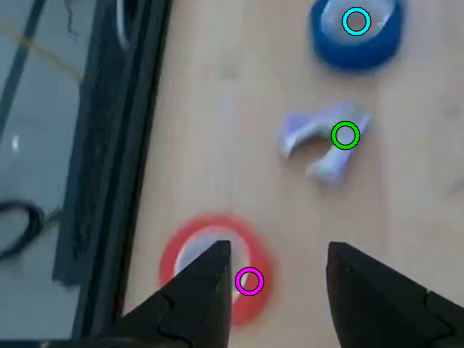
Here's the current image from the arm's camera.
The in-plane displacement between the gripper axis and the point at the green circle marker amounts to 5 centimetres to the right and 0 centimetres up.
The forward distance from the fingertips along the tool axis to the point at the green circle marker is 13 centimetres.
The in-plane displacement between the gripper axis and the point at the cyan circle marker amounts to 6 centimetres to the right and 7 centimetres up.
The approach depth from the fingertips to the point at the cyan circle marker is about 17 centimetres.
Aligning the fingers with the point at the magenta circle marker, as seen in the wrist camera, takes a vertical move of 6 centimetres down.
